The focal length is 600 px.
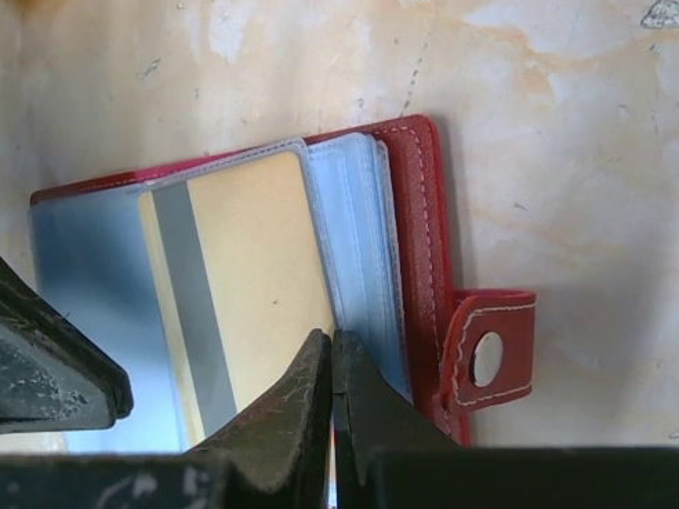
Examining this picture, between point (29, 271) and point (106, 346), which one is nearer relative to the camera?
point (106, 346)

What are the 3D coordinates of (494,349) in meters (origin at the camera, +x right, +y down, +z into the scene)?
(0.034, 0.021, 0.129)

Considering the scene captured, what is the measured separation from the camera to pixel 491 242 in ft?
0.444

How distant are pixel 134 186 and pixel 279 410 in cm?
11.7

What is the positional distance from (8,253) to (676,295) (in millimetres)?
230

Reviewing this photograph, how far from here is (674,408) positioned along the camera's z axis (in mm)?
120

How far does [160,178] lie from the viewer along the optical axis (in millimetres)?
180

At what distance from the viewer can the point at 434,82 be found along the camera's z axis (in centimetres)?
13.8

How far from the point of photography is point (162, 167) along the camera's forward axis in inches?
7.26

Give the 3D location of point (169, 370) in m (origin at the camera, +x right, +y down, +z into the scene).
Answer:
(-0.053, 0.036, 0.187)

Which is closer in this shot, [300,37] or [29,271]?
[300,37]

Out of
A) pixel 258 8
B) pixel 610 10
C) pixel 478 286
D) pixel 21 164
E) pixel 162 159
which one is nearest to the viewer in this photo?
pixel 610 10

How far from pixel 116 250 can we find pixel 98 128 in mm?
41

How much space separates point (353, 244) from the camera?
0.145 metres

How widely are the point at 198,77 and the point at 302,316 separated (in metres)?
0.076

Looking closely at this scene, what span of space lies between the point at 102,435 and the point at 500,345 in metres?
0.154

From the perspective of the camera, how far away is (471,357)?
0.127 meters

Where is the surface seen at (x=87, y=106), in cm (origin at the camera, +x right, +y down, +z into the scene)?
(-8.4, -4.9, 20.0)

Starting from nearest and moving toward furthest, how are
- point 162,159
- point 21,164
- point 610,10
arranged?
point 610,10, point 162,159, point 21,164

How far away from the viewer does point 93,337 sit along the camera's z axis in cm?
20.6

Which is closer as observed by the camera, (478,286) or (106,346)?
(478,286)

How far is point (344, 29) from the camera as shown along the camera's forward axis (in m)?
0.148

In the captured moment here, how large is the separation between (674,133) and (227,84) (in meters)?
0.114
